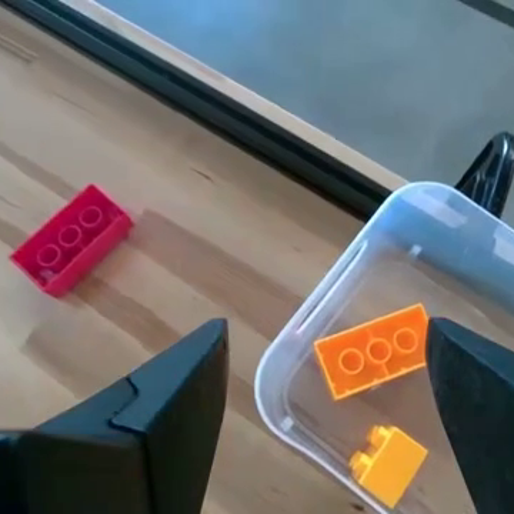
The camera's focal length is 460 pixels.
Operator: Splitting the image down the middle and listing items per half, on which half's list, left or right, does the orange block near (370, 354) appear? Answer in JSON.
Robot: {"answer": "right"}
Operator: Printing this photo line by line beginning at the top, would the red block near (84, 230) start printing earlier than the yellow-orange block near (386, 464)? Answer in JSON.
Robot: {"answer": "yes"}
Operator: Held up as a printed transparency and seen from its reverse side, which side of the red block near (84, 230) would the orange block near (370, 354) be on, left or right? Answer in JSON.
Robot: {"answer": "left"}
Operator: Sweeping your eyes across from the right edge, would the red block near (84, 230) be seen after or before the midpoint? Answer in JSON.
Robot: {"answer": "after"}
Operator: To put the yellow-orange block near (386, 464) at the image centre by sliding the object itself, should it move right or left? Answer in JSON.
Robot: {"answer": "left"}
